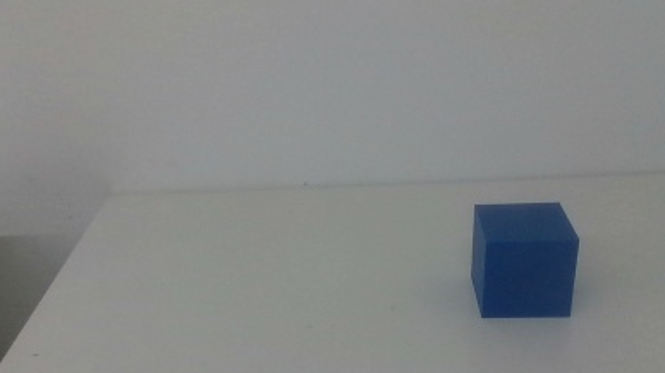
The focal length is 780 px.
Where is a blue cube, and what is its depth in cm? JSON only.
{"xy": [523, 236], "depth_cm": 44.1}
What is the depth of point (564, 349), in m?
0.429
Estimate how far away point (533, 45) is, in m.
0.587
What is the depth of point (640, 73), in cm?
59.5
